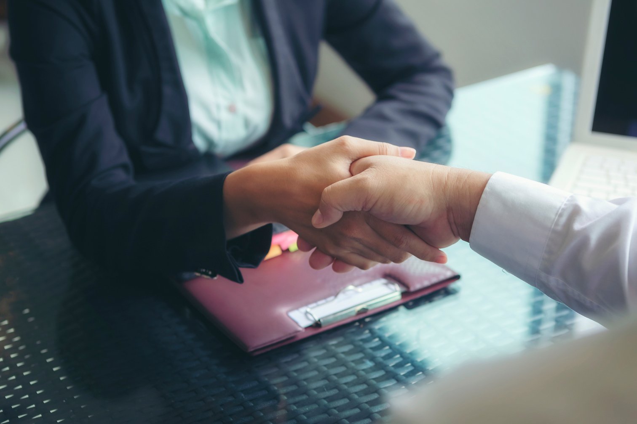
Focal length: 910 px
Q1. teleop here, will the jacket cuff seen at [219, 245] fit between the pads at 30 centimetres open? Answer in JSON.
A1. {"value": true}

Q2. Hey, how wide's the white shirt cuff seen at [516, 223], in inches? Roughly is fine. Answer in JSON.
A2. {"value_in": 4}

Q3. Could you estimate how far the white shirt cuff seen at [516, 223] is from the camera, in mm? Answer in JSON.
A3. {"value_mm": 886}

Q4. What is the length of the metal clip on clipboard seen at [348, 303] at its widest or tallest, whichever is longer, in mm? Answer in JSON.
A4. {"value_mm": 114}

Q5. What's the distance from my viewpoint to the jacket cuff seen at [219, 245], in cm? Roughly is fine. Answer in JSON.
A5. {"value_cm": 96}

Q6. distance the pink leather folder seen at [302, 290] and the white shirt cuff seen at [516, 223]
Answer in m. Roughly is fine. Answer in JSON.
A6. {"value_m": 0.24}

